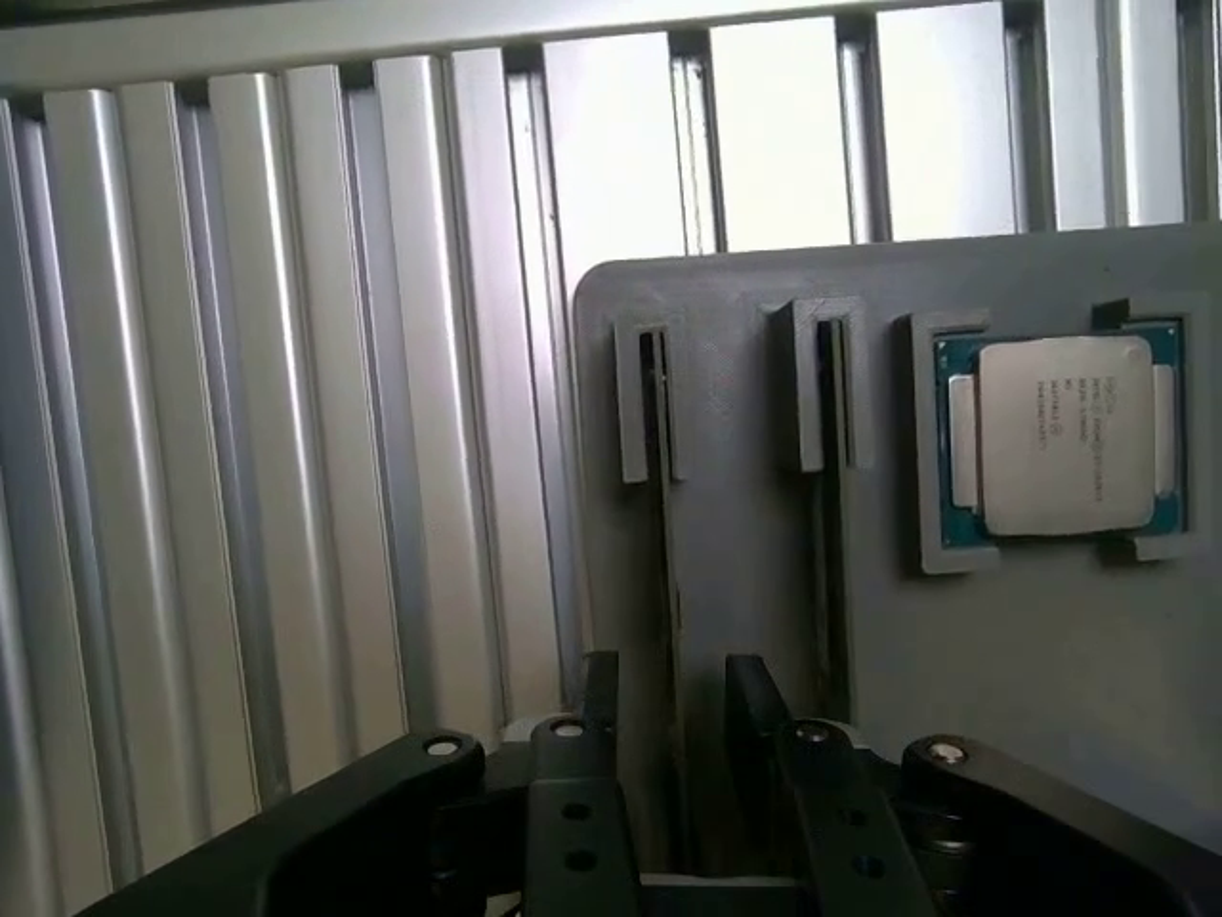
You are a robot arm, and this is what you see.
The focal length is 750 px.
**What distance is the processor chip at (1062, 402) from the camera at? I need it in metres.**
approximately 0.160 metres

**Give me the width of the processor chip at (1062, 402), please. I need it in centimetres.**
approximately 3.7 centimetres

